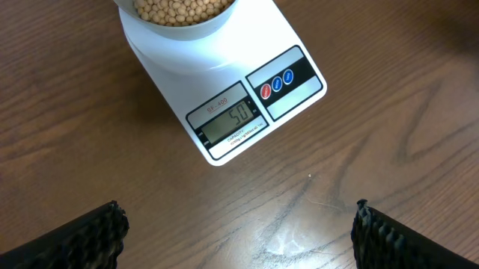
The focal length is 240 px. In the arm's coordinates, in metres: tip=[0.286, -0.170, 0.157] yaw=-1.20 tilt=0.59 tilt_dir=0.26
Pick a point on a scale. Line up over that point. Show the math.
Scale: at (238, 79)
Spot straight below the gripper: (228, 186)
Gap right in the image ≈ 0.008 m
Gap up in the image ≈ 0.109 m
Image right, in the arm's axes = (cos(yaw), sin(yaw)) = (cos(-1.20), sin(-1.20)) = (0.362, -0.932)
Image up, in the arm's axes = (-sin(yaw), cos(yaw)) = (0.932, 0.362)
Move = gap right × image right + gap up × image up = 0.008 × (0.362, -0.932) + 0.109 × (0.932, 0.362) = (0.104, 0.032) m
Goal = tip + move = (0.286, -0.170) + (0.104, 0.032) = (0.390, -0.138) m
Distance to move = √(0.104² + 0.032²) = 0.109 m
Lined up before the move (within 0.02 m)? 0.109 ≥ 0.02, so no
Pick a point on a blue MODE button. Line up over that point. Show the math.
Blue MODE button: at (288, 75)
Spot straight below the gripper: (228, 186)
Gap right in the image ≈ 0.060 m
Gap up in the image ≈ 0.116 m
Image right, in the arm's axes = (cos(yaw), sin(yaw)) = (cos(-1.20), sin(-1.20)) = (0.362, -0.932)
Image up, in the arm's axes = (-sin(yaw), cos(yaw)) = (0.932, 0.362)
Move = gap right × image right + gap up × image up = 0.060 × (0.362, -0.932) + 0.116 × (0.932, 0.362) = (0.130, -0.014) m
Goal = tip + move = (0.286, -0.170) + (0.130, -0.014) = (0.416, -0.184) m
Distance to move = √(0.130² + (-0.014)²) = 0.131 m
Lined up before the move (within 0.02 m)? 0.131 ≥ 0.02, so no
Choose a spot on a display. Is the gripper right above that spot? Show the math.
Display: at (236, 116)
Spot straight below the gripper: (228, 186)
Gap right in the image ≈ 0.007 m
Gap up in the image ≈ 0.072 m
Image right, in the arm's axes = (cos(yaw), sin(yaw)) = (cos(-1.20), sin(-1.20)) = (0.362, -0.932)
Image up, in the arm's axes = (-sin(yaw), cos(yaw)) = (0.932, 0.362)
Move = gap right × image right + gap up × image up = 0.007 × (0.362, -0.932) + 0.072 × (0.932, 0.362) = (0.070, 0.020) m
Goal = tip + move = (0.286, -0.170) + (0.070, 0.020) = (0.356, -0.150) m
Distance to move = √(0.070² + 0.020²) = 0.073 m
Lined up (within 0.02 m)? 0.073 ≥ 0.02, so no
